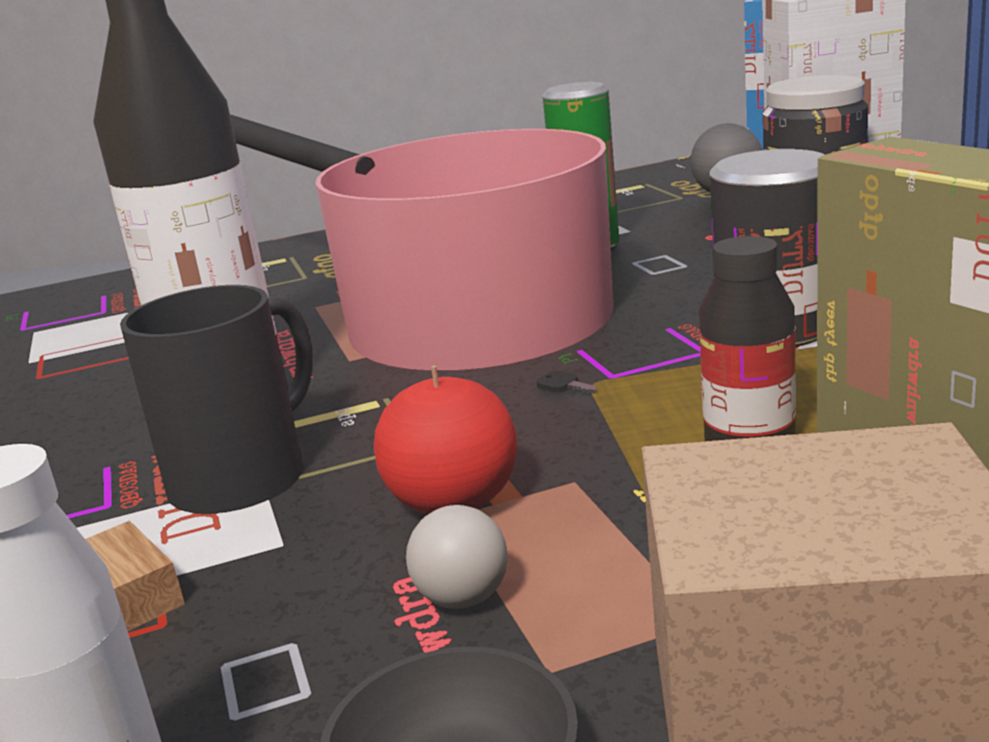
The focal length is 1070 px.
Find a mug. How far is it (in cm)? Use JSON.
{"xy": [219, 394], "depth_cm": 52.9}
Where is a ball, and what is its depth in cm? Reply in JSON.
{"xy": [457, 556], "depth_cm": 42.8}
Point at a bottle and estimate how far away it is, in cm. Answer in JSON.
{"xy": [748, 344], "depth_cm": 51.0}
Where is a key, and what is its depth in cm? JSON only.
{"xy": [563, 383], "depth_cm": 64.2}
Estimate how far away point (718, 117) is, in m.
3.47
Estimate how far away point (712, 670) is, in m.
0.31
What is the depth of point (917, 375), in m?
0.40
